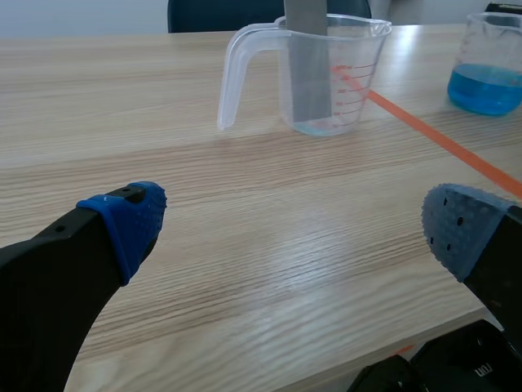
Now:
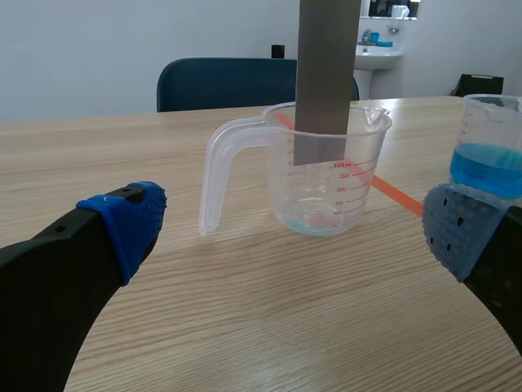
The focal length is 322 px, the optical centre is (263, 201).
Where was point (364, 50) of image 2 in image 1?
out of view
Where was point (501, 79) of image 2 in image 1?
out of view
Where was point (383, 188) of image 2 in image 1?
[382, 103]
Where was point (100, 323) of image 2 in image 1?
hidden
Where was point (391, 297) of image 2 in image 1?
[376, 180]
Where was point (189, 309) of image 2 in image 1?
[214, 181]
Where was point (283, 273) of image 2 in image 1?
[289, 161]
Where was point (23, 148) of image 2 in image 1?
[48, 61]
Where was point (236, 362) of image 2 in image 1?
[252, 213]
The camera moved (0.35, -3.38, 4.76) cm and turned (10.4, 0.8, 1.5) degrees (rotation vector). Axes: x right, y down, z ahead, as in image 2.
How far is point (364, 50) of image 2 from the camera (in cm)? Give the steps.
Same point in image 1: out of view, so can't triangulate
Depth by eye ~ 235.0 cm
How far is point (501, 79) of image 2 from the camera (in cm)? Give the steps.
Same point in image 1: out of view, so can't triangulate
Depth by eye ~ 210.5 cm
